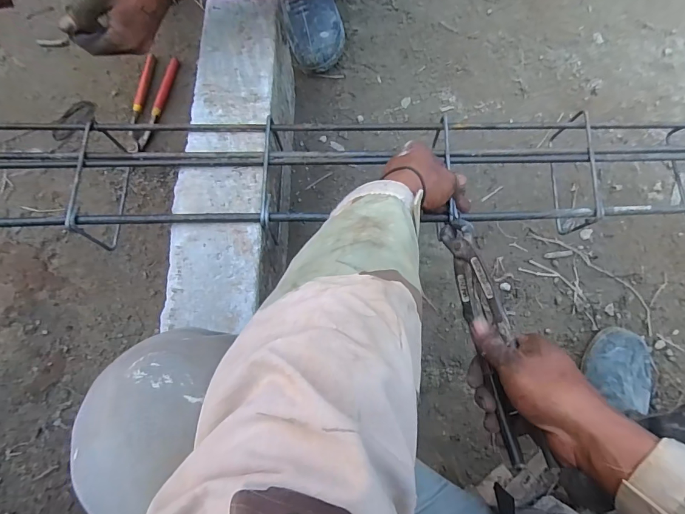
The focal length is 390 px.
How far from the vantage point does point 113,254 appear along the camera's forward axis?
62.5 cm

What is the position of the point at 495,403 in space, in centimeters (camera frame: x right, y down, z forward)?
(13.7, 13.0, 34.9)

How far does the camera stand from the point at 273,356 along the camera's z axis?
0.18 metres

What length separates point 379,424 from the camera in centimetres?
18.1

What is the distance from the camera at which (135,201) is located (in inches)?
26.22

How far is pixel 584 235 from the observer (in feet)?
2.17

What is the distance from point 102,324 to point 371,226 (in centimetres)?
50.8

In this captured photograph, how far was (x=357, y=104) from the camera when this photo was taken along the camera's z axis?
28.60 inches

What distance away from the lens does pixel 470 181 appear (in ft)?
2.25

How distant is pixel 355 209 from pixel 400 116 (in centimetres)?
47.5

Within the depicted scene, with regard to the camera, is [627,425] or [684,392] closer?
[627,425]

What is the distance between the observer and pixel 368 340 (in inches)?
8.11

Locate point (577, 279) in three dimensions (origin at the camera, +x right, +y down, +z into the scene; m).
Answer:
(0.391, 0.038, 0.650)

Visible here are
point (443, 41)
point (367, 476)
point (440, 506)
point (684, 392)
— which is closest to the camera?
point (367, 476)

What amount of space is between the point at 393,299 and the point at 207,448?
13.0cm

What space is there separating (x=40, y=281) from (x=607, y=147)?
0.98m

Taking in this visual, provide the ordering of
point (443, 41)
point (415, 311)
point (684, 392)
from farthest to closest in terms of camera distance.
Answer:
point (443, 41) → point (684, 392) → point (415, 311)

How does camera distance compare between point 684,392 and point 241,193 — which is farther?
point 684,392

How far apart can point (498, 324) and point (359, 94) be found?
1.727 ft

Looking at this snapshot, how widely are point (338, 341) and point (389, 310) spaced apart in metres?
0.05

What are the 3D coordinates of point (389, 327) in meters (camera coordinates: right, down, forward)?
(0.027, 0.040, 0.225)

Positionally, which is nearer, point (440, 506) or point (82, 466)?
point (82, 466)

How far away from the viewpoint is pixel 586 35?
75.3 centimetres
